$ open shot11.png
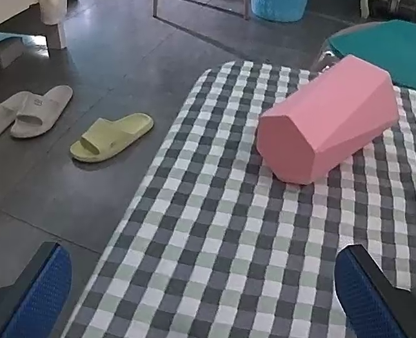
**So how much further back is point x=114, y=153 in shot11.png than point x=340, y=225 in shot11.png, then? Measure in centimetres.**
~82.7 cm

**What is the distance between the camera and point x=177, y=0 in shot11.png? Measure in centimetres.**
~206.2 cm

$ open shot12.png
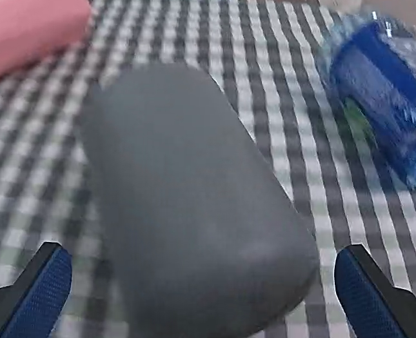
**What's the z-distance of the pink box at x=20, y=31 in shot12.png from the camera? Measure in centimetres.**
~24.3 cm

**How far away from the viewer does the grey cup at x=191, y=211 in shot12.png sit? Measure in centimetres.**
~11.7 cm

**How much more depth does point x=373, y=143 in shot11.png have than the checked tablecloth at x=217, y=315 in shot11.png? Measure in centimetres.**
~10.9 cm

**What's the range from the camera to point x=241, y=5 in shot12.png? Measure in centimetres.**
~37.0 cm

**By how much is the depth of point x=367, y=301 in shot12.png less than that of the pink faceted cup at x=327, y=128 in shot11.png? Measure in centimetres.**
14.4 cm

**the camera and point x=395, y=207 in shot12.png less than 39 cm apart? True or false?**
true

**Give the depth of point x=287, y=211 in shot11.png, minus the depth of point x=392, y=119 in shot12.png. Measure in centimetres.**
3.8 cm

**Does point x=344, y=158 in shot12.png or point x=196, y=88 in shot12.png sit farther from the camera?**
point x=344, y=158 in shot12.png

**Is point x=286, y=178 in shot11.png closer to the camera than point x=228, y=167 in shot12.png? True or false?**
false

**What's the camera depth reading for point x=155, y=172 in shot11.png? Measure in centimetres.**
~26.3 cm

